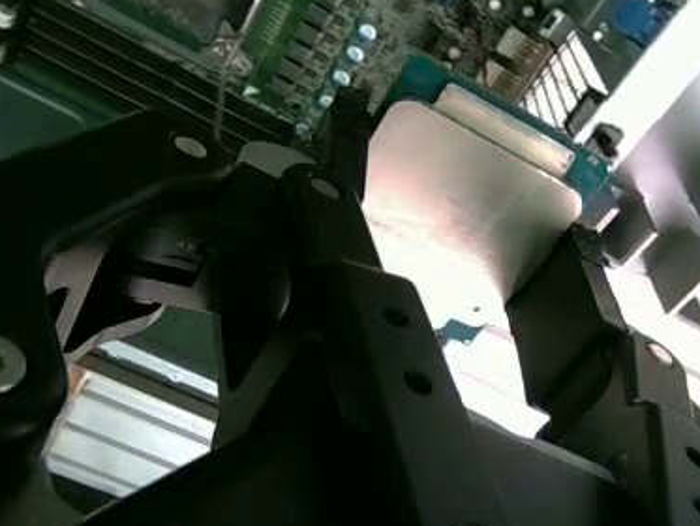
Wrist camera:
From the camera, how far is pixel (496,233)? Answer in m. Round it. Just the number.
0.14

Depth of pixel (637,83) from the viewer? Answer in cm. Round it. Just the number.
20

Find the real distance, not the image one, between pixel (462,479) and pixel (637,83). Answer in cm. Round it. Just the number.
17

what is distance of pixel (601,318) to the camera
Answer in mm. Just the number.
124

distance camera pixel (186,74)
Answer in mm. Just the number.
373

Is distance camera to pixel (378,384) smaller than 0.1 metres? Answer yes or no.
Yes.

